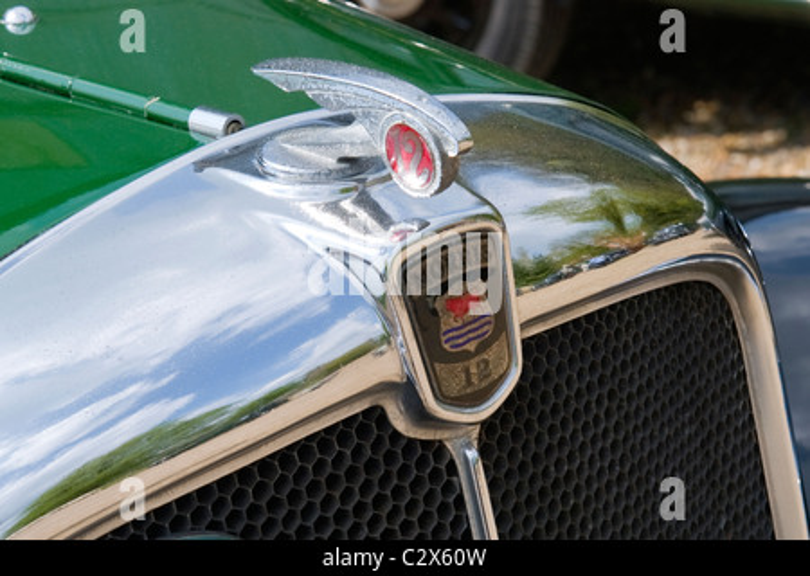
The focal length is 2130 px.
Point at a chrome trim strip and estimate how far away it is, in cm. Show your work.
Position in the image: (474, 486)
Edges: (461, 436), (488, 539)
Size in pixels = sqrt((488 - 461)^2 + (539 - 436)^2) = 106 px
True size: about 5.8 cm
Depth = focal length * true size / size in pixels = 2130 * 5.8 / 106 = 116.5 cm
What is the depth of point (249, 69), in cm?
128.8
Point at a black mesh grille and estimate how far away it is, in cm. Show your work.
Position in the image: (535, 450)
Edges: (114, 537), (746, 402)
Size in pixels = sqrt((746 - 114)^2 + (537 - 402)^2) = 646 px
True size: about 37.5 cm
Depth = focal length * true size / size in pixels = 2130 * 37.5 / 646 = 123.6 cm
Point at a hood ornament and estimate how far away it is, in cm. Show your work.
Position in the image: (380, 123)
Edges: (252, 69), (459, 155)
Size in pixels = sqrt((459 - 252)^2 + (155 - 69)^2) = 224 px
True size: about 11.5 cm
Depth = focal length * true size / size in pixels = 2130 * 11.5 / 224 = 109.4 cm
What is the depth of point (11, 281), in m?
1.076
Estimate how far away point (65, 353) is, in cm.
105.1
